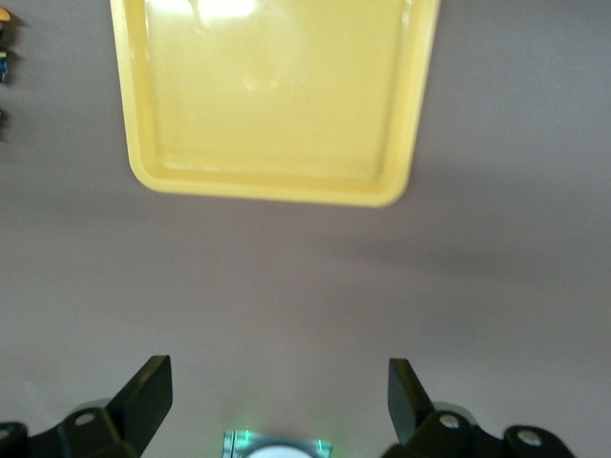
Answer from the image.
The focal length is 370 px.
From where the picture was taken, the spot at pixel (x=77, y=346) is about 57.6 centimeters away.
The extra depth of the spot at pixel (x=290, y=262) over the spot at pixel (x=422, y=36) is 12.8 centimeters.
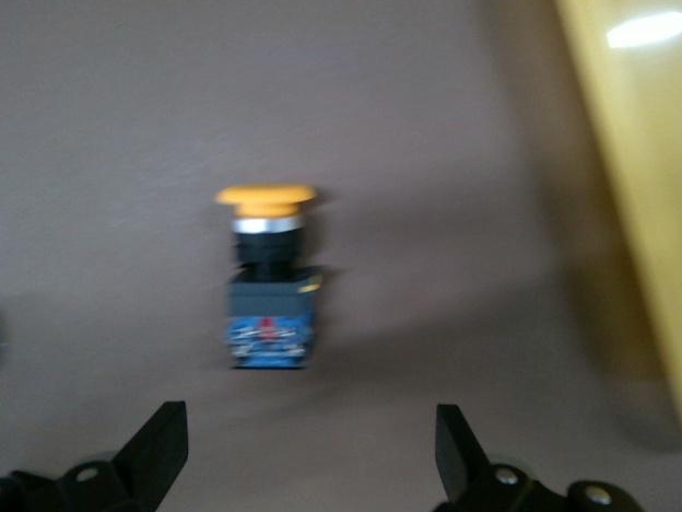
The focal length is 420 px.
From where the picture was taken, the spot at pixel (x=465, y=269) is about 20.4 centimeters away.
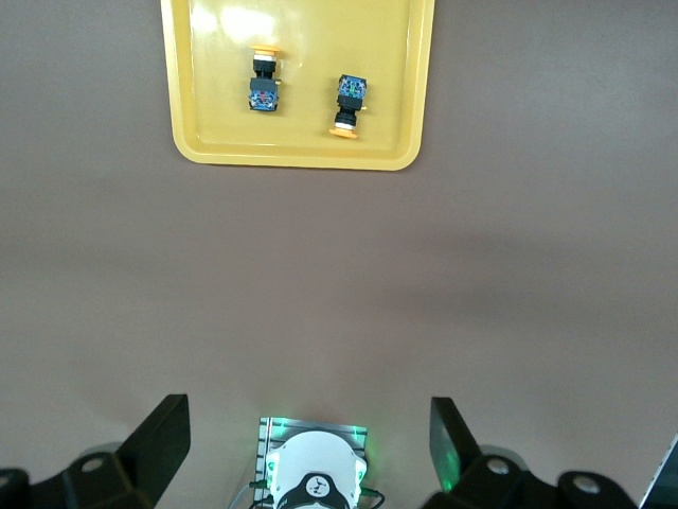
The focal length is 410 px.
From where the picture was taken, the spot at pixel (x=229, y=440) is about 74.5 centimeters away.
